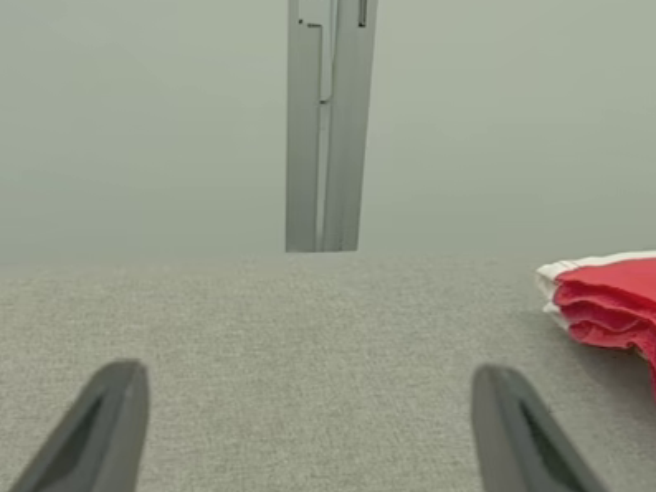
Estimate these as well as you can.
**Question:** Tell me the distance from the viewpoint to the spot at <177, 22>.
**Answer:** I'd estimate 76.0 centimeters.

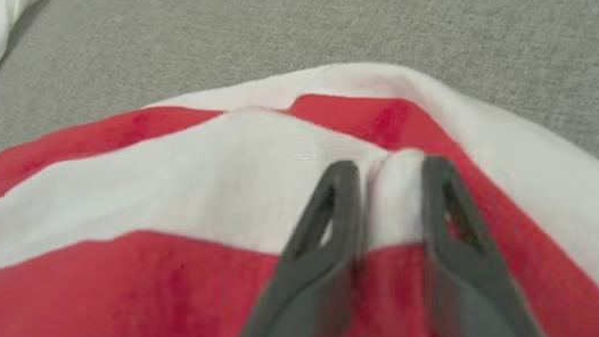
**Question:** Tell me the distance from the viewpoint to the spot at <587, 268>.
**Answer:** I'd estimate 10.1 centimeters.

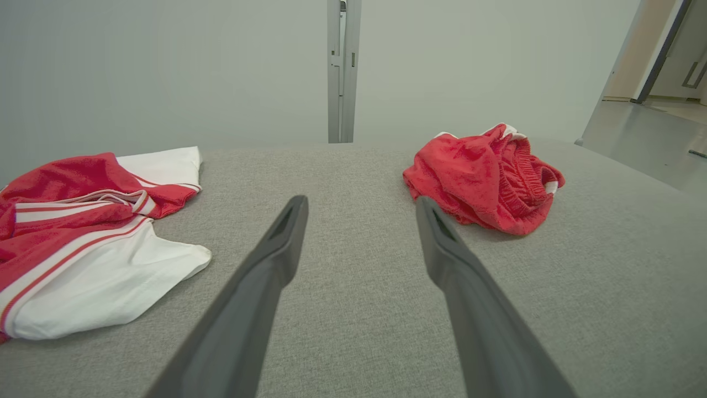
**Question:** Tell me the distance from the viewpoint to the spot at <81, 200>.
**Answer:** I'd estimate 26.2 centimeters.

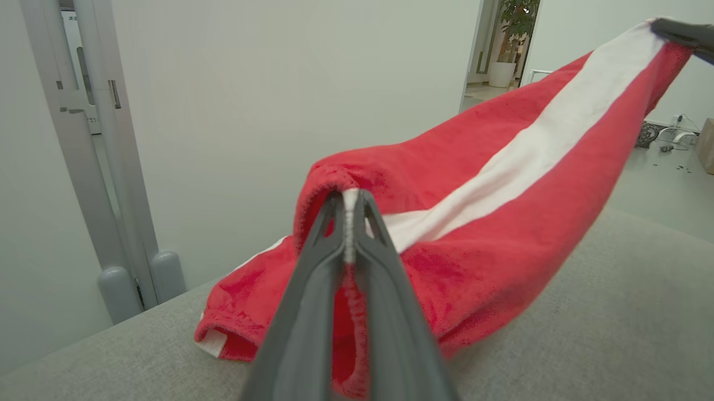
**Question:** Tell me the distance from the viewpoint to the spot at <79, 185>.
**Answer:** I'd estimate 37.2 centimeters.

